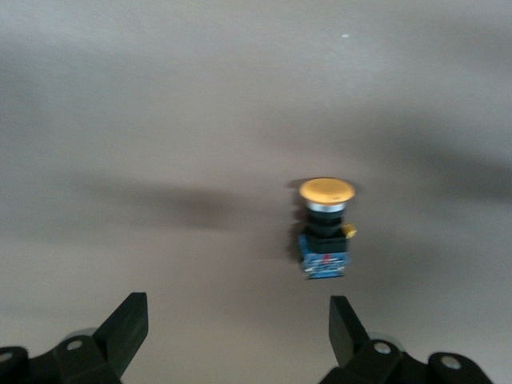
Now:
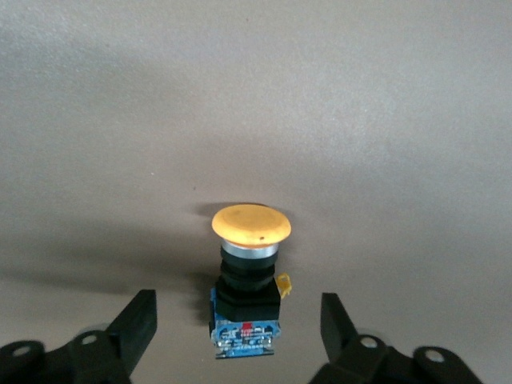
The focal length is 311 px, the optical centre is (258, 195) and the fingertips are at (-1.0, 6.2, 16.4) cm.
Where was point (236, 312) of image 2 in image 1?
[318, 247]
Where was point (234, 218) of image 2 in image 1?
[315, 188]
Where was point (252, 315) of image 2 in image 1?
[330, 249]
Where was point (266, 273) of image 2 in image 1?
[338, 221]
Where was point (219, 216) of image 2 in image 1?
[306, 186]
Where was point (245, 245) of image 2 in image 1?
[323, 203]
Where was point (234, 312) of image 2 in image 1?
[318, 247]
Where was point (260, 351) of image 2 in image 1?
[336, 274]
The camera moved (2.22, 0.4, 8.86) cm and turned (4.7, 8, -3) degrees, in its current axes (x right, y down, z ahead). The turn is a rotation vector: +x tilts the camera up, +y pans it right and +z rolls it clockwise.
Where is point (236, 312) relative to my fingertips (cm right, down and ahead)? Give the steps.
Match in image 1: (318, 247)
Lens distortion: small
Without the rotation = (318, 247) rotated by (-4.7, -8, 3) degrees = (271, 275)
Shift in y = 275 - 312 = -37 px
Pixels from centre = 275 - 195 = 80 px
Depth = (focal length * move down - pixels from centre * move ahead) / shift = (311 * 0.4 - 80 * 8.86) / (-37) = (124.4 - 708.8) / (-37) = -584.4 / (-37) = 15.8 cm
Right of the camera = (x - centre x) * depth / focal length = (236 - 258) * 15.8 / 311 = -1.1 cm
Down from the camera = (y - centre y) * depth / focal length = (312 - 195) * 15.8 / 311 = 5.9 cm
Offset = (right, down, depth) - fingertips = (-1.1, 5.9, 15.8) - (-1.0, 6.2, 16.4) = (-0.1, -0.3, -0.6) cm
Would the fingertips close on that exact spot? yes
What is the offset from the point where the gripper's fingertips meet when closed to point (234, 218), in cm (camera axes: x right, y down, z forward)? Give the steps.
Match in image 1: (315, 188)
Lens distortion: small
Without the rotation = (315, 188) rotated by (-4.7, -8, 3) degrees = (271, 215)
Shift in x = 271 - 234 = 37 px
Pixels from centre = 271 - 258 = 13 px
Depth = (focal length * move right - pixels from centre * move ahead) / shift = (311 * 2.22 - 13 * 8.86) / 37 = (690.42 - 115.18) / 37 = 575.24 / 37 = 15.5 cm
Right of the camera = (x - centre x) * depth / focal length = (234 - 258) * 15.5 / 311 = -1.2 cm
Down from the camera = (y - centre y) * depth / focal length = (218 - 195) * 15.5 / 311 = 1.1 cm
Offset = (right, down, depth) - fingertips = (-1.2, 1.1, 15.5) - (-1.0, 6.2, 16.4) = (-0.2, -5.1, -0.9) cm
Would the fingertips close on that exact spot? no
